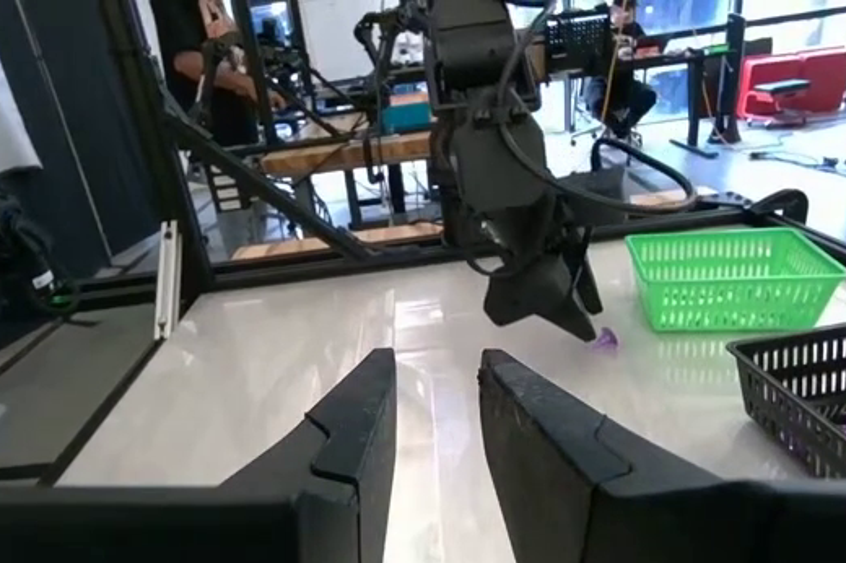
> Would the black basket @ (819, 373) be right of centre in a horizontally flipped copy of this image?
No
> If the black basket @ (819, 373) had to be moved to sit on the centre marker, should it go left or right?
Left
